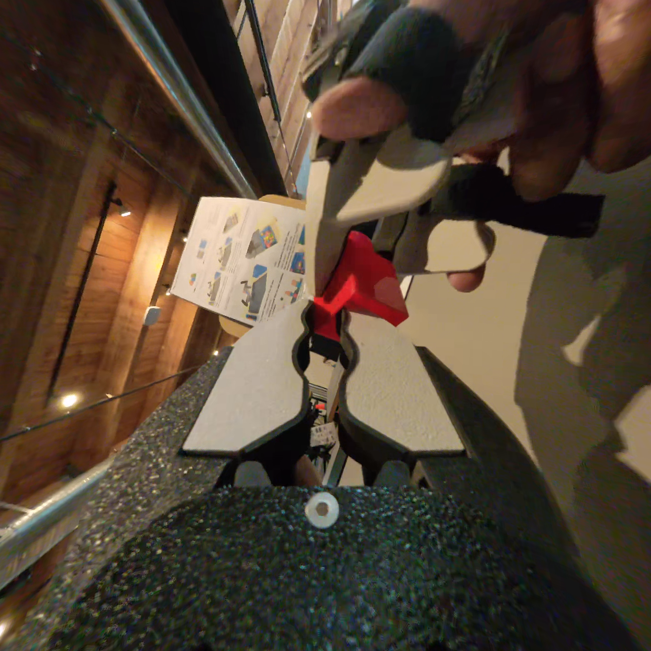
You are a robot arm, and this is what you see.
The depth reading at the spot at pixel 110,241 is three hundred centimetres.
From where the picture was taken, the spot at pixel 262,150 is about three hundred eighty centimetres away.
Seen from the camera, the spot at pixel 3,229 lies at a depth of two hundred one centimetres.
